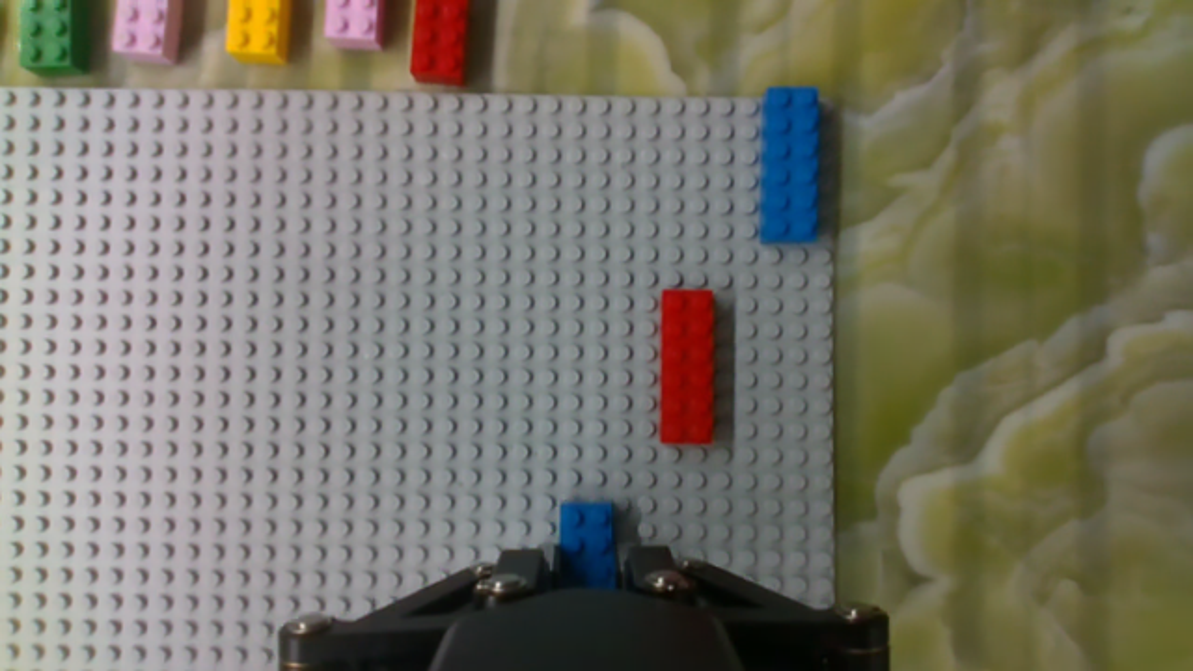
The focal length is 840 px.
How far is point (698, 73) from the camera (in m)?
0.27
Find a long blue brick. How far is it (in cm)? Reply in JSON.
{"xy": [789, 166], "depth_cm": 26.0}
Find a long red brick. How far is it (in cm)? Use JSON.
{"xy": [688, 366], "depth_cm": 25.7}
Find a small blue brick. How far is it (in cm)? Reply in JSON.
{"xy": [588, 541], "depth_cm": 25.3}
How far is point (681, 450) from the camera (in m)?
0.27
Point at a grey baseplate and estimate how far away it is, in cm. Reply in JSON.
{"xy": [336, 355], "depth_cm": 26.8}
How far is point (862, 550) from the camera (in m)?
0.27
